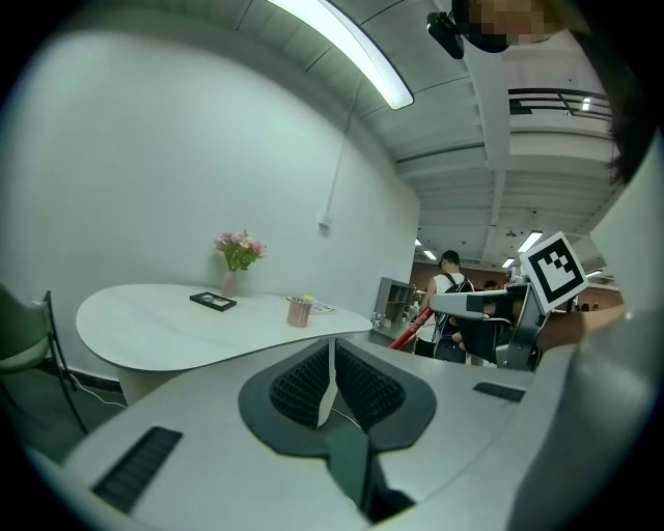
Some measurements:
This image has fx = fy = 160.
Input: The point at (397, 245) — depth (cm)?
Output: 210.7 cm.
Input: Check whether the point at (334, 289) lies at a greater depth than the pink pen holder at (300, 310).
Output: Yep.
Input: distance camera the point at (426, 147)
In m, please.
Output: 1.527 m.
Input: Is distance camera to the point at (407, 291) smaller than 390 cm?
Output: Yep.
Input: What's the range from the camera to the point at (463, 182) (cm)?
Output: 183.4 cm.
